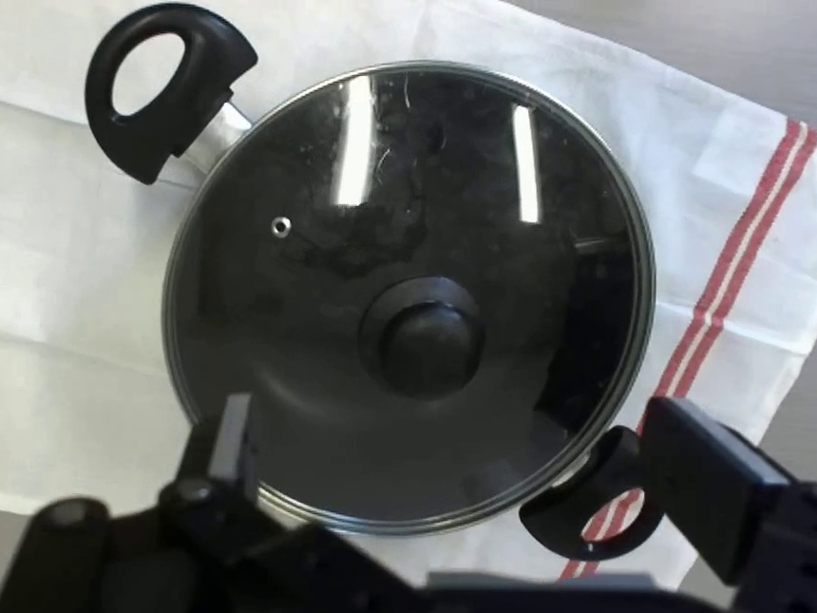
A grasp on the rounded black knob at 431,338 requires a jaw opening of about 5cm.
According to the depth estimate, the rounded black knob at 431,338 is 35cm from the camera.
